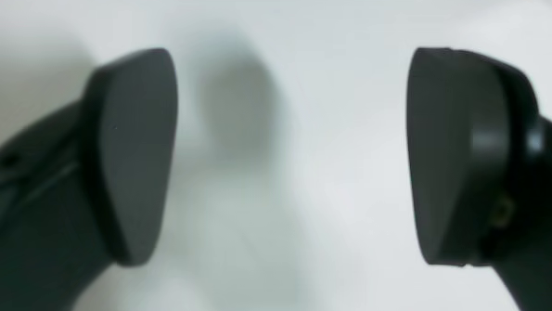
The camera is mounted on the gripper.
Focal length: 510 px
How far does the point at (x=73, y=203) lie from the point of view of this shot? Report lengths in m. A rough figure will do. 0.08 meters
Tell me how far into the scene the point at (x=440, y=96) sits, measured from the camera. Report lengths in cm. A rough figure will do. 9 centimeters
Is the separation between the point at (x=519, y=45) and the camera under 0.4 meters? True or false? True
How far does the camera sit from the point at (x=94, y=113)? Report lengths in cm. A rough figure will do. 8 centimeters
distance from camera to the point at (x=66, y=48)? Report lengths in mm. 179 millimeters
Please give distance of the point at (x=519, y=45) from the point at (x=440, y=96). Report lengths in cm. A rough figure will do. 12 centimeters
